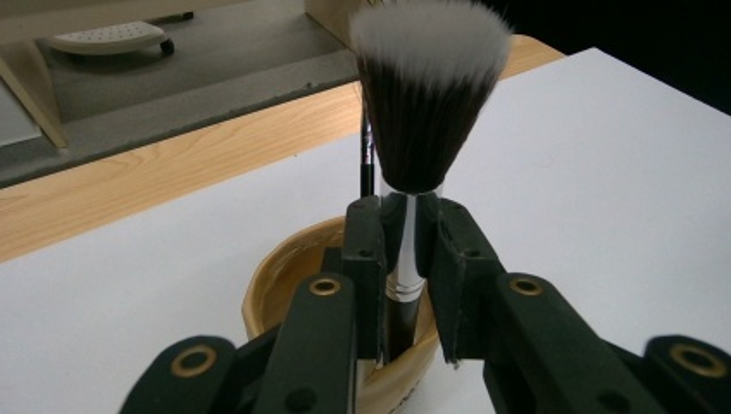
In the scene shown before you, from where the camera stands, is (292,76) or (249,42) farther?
(249,42)

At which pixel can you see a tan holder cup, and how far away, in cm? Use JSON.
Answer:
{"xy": [274, 278], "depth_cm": 14.5}

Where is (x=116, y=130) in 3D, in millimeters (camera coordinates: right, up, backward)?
(-841, 260, -1250)

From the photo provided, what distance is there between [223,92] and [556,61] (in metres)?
1.28

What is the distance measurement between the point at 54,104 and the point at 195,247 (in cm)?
149.5

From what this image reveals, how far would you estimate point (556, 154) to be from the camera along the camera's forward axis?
1.034 feet

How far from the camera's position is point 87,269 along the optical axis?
0.22m

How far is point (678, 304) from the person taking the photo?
0.743 feet

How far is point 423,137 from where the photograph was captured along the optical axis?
7.5cm

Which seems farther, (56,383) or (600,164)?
(600,164)

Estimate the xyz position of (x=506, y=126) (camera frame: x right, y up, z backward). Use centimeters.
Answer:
(12.6, 7.3, -33.7)

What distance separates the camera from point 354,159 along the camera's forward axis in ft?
0.97

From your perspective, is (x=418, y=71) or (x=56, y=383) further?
(x=56, y=383)

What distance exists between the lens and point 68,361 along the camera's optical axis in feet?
0.61

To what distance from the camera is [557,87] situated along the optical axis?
1.272 ft

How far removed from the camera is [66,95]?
4.448ft

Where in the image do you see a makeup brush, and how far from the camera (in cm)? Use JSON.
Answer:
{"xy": [426, 95], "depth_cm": 6.9}

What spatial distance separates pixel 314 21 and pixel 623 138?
1.82m

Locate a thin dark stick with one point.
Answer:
[368,156]
